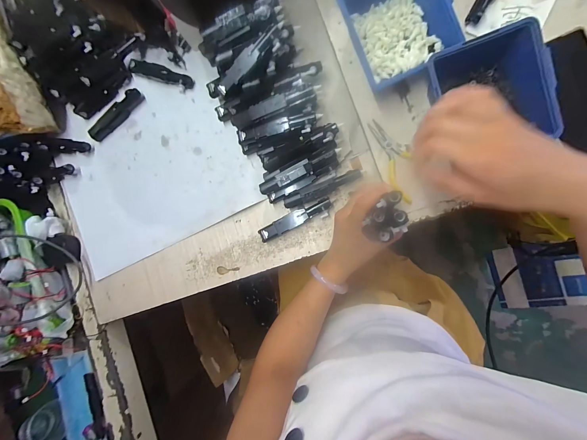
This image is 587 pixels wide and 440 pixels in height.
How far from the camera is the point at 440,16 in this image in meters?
0.320

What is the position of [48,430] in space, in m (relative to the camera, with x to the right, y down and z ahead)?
(-0.446, 0.384, 0.458)

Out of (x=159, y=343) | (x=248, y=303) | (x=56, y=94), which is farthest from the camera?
(x=248, y=303)

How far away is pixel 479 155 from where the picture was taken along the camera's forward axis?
0.203 meters

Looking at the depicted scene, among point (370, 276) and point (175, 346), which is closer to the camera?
point (370, 276)

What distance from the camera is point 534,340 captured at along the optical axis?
99.9 centimetres

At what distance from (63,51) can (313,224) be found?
498mm

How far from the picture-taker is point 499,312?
3.117ft

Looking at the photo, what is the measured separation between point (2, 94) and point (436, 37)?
64.8 cm

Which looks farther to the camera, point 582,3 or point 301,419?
point 582,3

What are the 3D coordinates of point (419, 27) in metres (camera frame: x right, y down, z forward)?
(0.172, -0.261, 0.341)

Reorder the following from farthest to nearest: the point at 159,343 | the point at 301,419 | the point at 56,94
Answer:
1. the point at 159,343
2. the point at 56,94
3. the point at 301,419

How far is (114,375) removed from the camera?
448mm

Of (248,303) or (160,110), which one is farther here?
(248,303)

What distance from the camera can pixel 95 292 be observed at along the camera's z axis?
1.480 ft

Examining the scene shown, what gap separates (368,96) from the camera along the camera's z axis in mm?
372

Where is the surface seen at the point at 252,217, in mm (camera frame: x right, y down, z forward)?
(-67, -4, 415)

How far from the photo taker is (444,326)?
16.93 inches

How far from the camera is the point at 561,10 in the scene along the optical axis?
1.085 ft

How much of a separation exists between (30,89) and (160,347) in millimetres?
709

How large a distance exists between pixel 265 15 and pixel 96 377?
648 millimetres

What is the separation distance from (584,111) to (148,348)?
41.58 inches

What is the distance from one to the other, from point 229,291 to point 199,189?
0.652 meters
